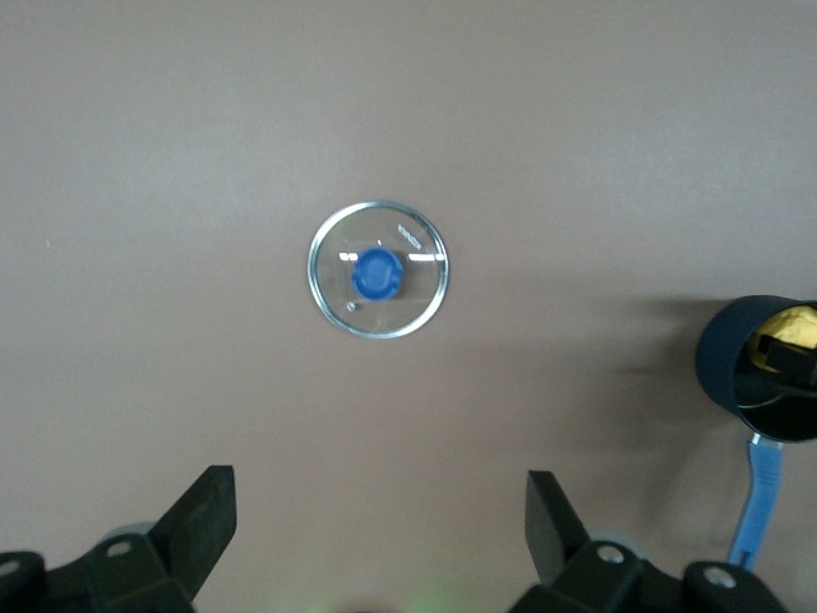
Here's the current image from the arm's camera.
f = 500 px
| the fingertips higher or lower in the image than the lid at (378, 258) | lower |
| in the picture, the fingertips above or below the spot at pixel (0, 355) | below |
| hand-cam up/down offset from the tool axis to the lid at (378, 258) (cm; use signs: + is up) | 8.7 |
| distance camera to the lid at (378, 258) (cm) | 54.5 |
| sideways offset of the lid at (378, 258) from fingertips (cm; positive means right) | -2.8 |
